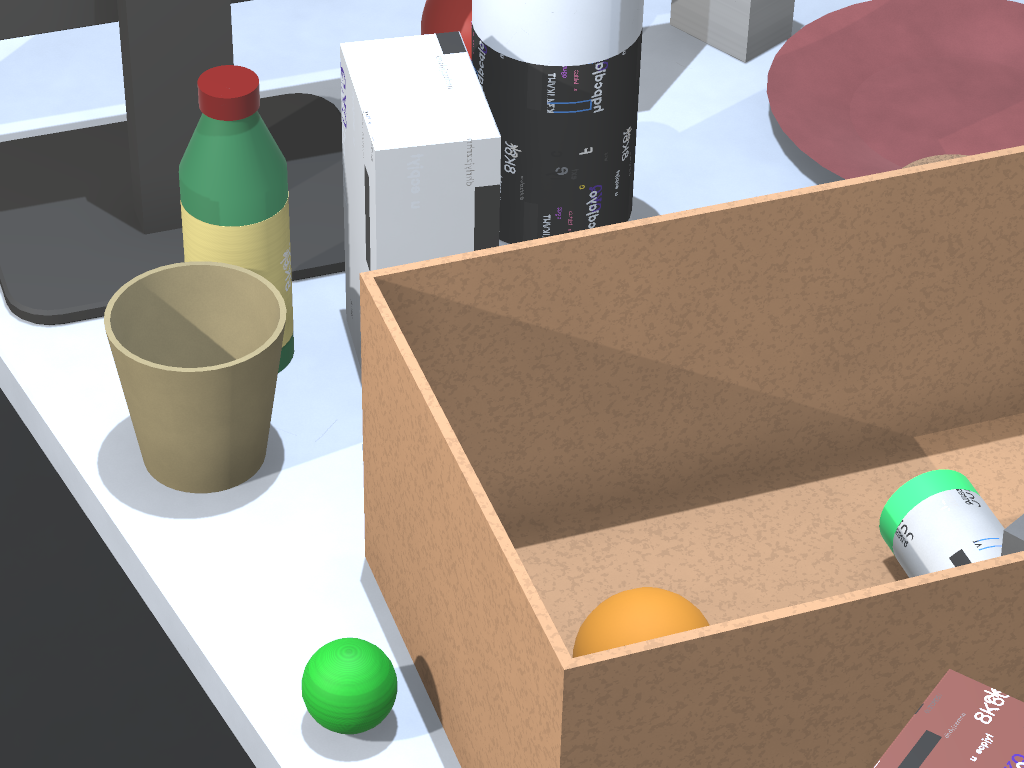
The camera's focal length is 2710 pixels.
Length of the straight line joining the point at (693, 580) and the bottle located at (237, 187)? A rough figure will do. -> The actual distance between the point at (693, 580) and the bottle located at (237, 187) is close to 1 ft.
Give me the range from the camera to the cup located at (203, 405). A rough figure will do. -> From the viewpoint of this photo, the cup located at (203, 405) is 4 ft away.
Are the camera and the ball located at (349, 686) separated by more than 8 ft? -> no
